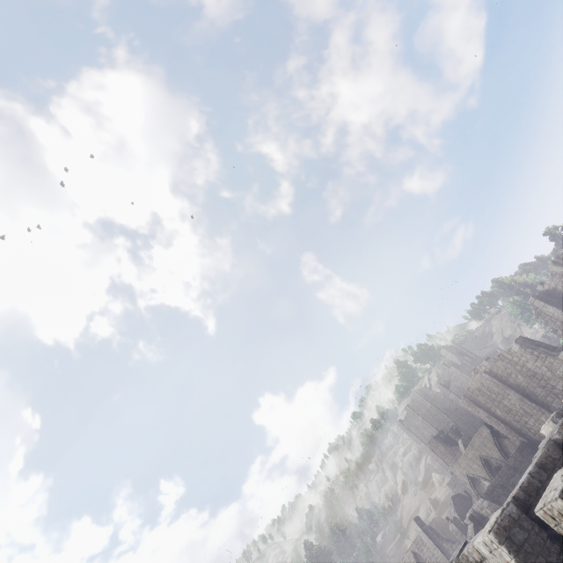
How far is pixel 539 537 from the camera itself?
8125mm

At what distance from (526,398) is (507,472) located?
7007 mm

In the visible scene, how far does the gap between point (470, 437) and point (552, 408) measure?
1701 centimetres

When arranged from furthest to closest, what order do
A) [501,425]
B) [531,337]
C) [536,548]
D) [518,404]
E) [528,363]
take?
[531,337] > [501,425] > [518,404] > [528,363] > [536,548]

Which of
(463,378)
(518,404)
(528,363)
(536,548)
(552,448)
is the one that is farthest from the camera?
(463,378)

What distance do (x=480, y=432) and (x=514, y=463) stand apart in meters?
5.72

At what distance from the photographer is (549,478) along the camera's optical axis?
945 cm

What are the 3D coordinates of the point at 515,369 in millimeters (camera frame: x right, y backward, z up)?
(21926, -26328, -8269)

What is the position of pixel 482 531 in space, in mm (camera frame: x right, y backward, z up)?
(6510, -9117, -8106)

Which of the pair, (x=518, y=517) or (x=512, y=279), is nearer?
(x=518, y=517)

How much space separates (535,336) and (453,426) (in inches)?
1716

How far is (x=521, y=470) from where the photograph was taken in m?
26.0

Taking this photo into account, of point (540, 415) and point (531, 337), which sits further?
point (531, 337)

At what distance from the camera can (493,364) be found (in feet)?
91.8

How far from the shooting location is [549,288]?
29.6 m

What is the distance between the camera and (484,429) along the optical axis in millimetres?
31703

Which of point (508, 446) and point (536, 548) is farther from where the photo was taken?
point (508, 446)

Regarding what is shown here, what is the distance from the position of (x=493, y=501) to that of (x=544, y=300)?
20.3m

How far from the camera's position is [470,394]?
104 ft

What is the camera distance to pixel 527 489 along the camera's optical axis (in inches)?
365

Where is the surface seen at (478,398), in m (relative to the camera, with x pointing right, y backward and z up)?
(21.56, -30.88, -12.78)

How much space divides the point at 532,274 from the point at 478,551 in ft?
213

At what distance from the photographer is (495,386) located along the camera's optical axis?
28.2 m
